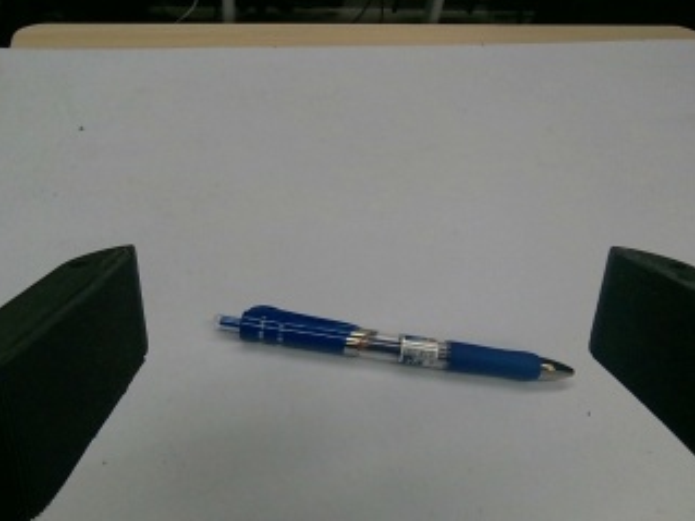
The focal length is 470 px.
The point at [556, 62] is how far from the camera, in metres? 0.449 m
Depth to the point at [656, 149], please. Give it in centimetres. 36.1 cm
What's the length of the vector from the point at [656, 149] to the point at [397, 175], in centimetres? 21.8 cm
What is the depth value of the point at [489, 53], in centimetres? 44.1 cm
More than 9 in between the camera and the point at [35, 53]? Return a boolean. true
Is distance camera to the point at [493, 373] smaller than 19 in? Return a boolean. true
